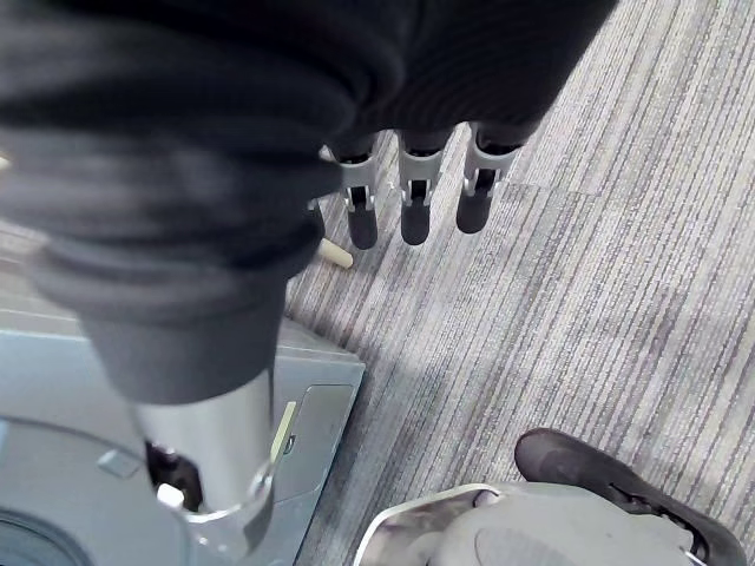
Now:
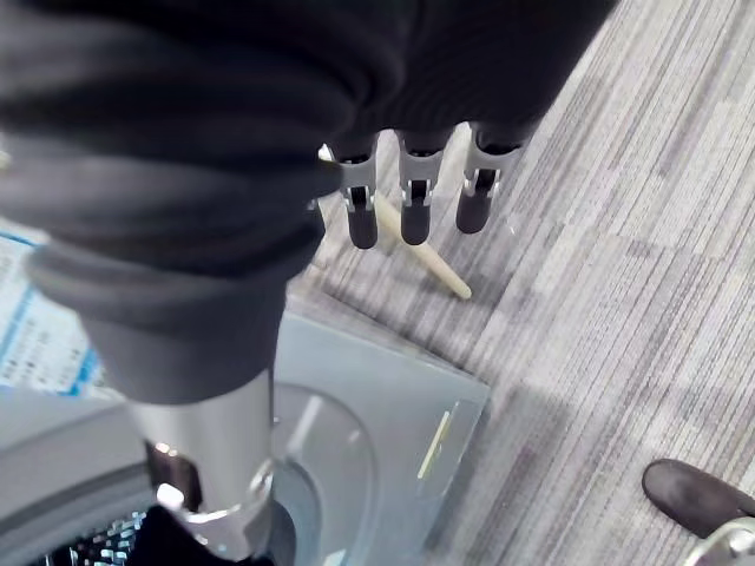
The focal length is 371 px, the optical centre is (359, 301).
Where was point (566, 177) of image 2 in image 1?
hidden
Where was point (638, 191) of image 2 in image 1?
hidden
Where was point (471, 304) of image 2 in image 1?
[353, 273]
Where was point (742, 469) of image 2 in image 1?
[620, 435]
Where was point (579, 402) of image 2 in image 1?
[455, 371]
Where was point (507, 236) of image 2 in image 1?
[387, 192]
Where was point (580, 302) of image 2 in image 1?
[456, 259]
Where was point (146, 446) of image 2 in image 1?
on the gripper
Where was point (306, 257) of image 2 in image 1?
on the gripper
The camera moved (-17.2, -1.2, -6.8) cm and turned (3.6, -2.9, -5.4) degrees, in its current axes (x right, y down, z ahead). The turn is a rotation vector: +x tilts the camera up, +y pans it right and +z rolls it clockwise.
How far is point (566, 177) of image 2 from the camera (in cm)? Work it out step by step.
Match in image 1: hidden, so can't triangulate
Depth ~ 63.1 cm
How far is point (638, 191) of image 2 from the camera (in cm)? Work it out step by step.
Match in image 1: hidden, so can't triangulate
Depth ~ 56.1 cm
